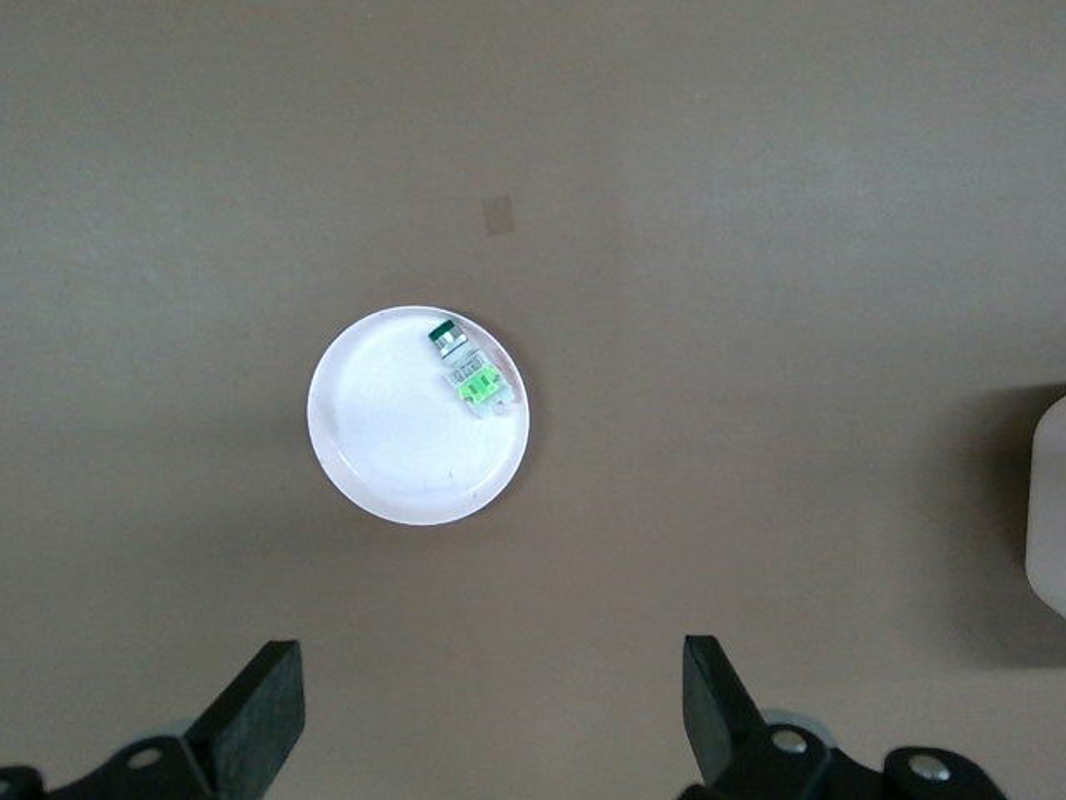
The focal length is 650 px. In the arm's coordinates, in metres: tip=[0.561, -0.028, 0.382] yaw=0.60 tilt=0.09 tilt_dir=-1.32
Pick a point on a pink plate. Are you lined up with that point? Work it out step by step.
Pink plate: pixel (400, 450)
Spot straight below the gripper: (541, 398)
Gap right in the image ≈ -0.121 m
Gap up in the image ≈ -0.043 m
Image right, in the arm's axes = (cos(yaw), sin(yaw)) = (cos(0.60), sin(0.60)) = (0.825, 0.565)
Image up, in the arm's axes = (-sin(yaw), cos(yaw)) = (-0.565, 0.825)
Move = gap right × image right + gap up × image up = -0.121 × (0.825, 0.565) + (-0.043) × (-0.565, 0.825) = (-0.076, -0.104) m
Goal = tip + move = (0.561, -0.028) + (-0.076, -0.104) = (0.485, -0.132) m
Distance to move = √((-0.076)² + (-0.104)²) = 0.129 m
Lined up (within 0.02 m)? 0.129 ≥ 0.02, so no
